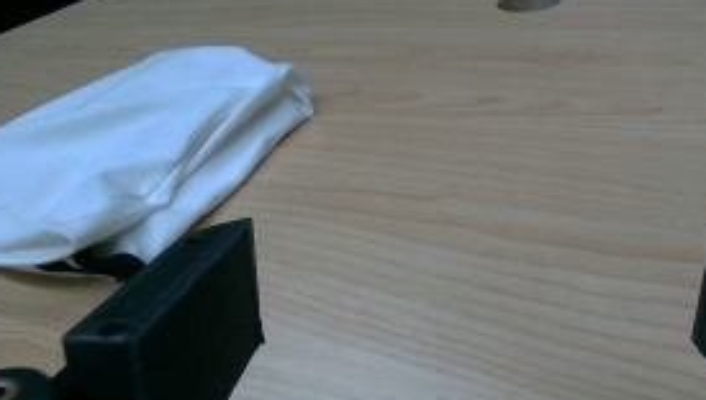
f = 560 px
**Identify whichever of the spot at column 147, row 224 and the spot at column 232, row 50 lies farther from the camera.**
the spot at column 232, row 50

**Please report how much more distance separates the camera from the spot at column 589, row 165 than from the spot at column 625, row 350.**
78 millimeters

**Find the depth of the spot at column 335, row 62.**
399 millimeters

**Find the depth of the spot at column 368, row 178.**
270 millimeters

**What is the distance between the camera and the spot at column 345, row 226?**
242 millimeters

